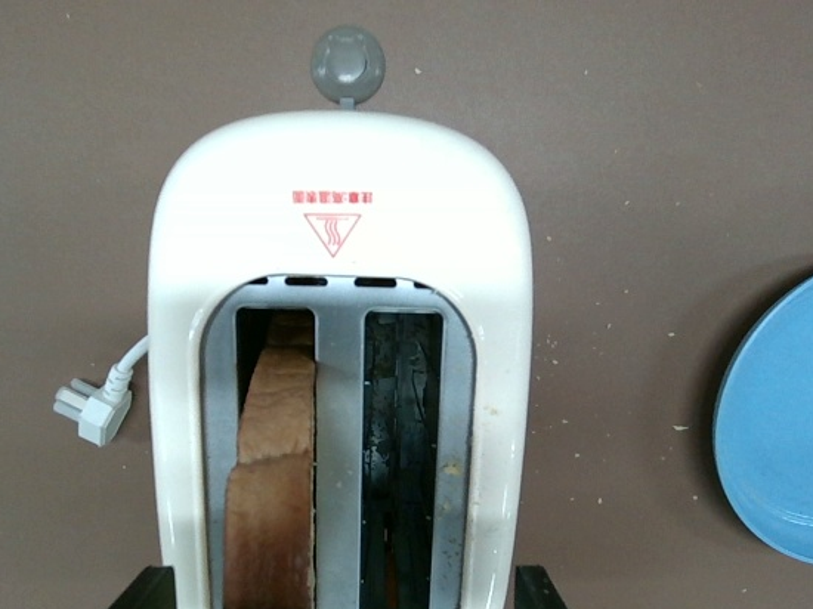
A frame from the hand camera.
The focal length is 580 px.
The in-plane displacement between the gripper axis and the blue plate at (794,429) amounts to 10.5 inches to the right and 0.1 inches up.
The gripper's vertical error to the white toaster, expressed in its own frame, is 4.4 inches up.
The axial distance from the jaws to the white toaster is 0.6 inches.
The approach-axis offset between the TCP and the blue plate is 7.5 inches.
